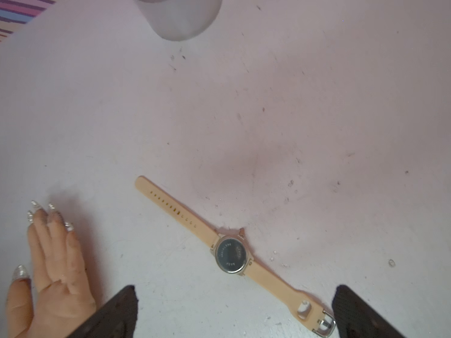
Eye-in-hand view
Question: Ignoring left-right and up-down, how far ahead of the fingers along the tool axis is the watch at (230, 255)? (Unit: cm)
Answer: Approx. 7.5 cm

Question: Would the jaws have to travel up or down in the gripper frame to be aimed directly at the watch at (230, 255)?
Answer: Down

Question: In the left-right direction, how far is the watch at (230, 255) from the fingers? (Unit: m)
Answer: Left by 0.010 m

